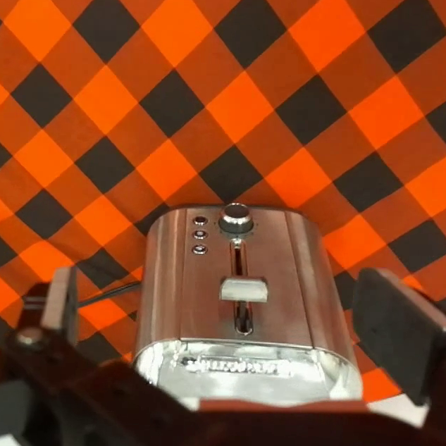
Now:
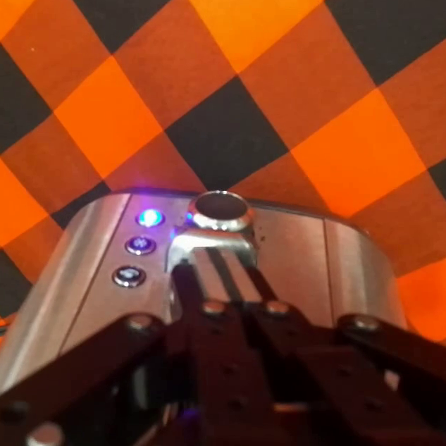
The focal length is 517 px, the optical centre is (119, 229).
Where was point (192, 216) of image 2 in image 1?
[223, 218]
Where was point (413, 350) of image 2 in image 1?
on the gripper
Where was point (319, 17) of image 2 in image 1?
[273, 117]
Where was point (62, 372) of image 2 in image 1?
on the gripper
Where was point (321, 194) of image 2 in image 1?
[282, 198]
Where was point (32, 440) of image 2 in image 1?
on the gripper
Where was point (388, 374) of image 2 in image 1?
on the gripper
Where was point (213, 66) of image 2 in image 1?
[223, 141]
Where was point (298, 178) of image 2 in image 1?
[270, 192]
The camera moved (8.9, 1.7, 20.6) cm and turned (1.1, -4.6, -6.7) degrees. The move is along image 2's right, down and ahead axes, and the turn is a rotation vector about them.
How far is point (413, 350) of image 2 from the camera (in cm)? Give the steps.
In image 1: it moves with the camera, so can't triangulate
Depth by eye ≈ 11.1 cm
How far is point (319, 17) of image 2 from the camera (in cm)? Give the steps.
In image 1: (273, 117)
Lens distortion: small
With the camera's turn undone = (273, 117) rotated by (-1.1, 4.6, 6.7) degrees = (331, 146)
Parallax in y = 146 - 17 = 129 px
Pixels from centre = 146 - 229 = -83 px
Depth = (focal length · move down - pixels from centre · move ahead) / parallax = (517 · 1.7 - (-83) · 20.6) / 129 = (878.9 - (-1709.8)) / 129 = 2588.7 / 129 = 20.1 cm
